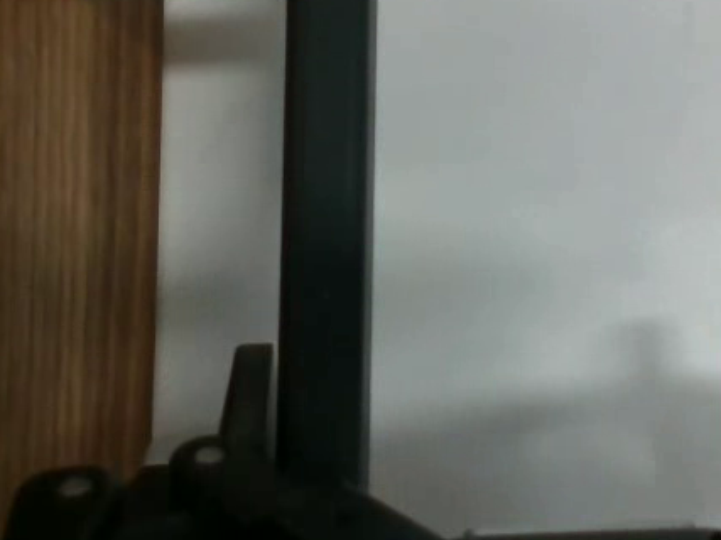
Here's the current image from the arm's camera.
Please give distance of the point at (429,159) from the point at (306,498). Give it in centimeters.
12.6 centimetres
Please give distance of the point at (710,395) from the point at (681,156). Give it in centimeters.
5.2 centimetres
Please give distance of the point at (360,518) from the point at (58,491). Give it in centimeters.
3.9 centimetres
